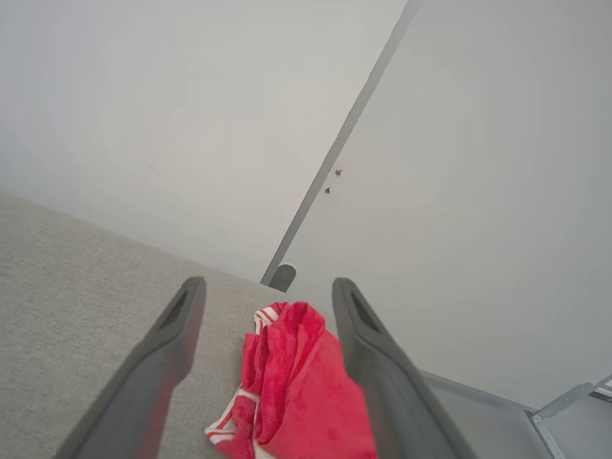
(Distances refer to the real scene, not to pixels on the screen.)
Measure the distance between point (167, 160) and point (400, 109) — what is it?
0.359m

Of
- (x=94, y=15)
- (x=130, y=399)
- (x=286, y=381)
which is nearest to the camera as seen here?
(x=130, y=399)

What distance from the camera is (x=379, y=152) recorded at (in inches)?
20.70

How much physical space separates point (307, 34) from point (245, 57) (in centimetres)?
8.3

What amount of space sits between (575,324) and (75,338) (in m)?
0.964

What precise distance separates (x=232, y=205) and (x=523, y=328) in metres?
0.692

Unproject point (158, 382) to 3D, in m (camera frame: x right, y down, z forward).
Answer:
(-0.034, 0.036, 0.071)

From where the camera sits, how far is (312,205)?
58.1 centimetres

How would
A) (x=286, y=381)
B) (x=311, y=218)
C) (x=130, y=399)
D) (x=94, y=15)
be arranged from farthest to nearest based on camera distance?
(x=311, y=218), (x=94, y=15), (x=286, y=381), (x=130, y=399)

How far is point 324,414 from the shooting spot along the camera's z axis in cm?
25.8

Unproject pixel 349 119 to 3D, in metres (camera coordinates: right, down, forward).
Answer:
(0.062, -0.162, 0.486)

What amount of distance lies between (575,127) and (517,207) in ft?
0.478

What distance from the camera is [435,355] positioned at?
31.08 inches

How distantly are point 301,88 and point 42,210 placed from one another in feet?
1.173

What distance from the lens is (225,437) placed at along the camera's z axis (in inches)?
9.06

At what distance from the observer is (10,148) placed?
1.434 ft

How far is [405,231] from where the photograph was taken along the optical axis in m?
0.612

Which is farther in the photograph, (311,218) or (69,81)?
(311,218)

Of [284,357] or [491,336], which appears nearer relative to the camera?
[284,357]

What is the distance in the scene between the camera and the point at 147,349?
7.5 centimetres

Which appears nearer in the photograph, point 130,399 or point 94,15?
point 130,399

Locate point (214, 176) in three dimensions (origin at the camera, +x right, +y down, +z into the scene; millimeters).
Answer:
(-146, -86, 505)

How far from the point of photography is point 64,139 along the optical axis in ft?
1.455
